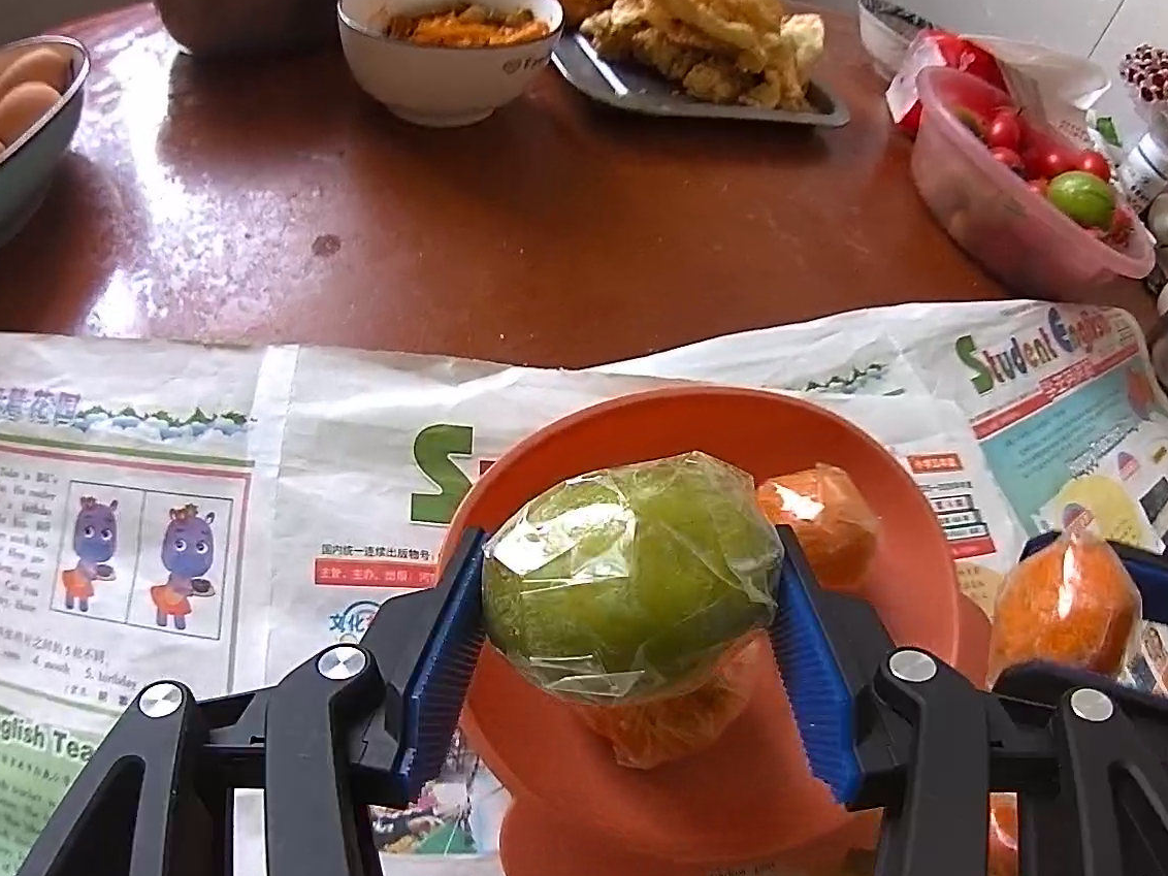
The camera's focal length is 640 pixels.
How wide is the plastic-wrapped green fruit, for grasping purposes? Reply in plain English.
It measures about 5.0cm.

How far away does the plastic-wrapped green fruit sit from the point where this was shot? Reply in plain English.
I'd say 9.4cm.

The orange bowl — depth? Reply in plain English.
The depth is 18.9cm.

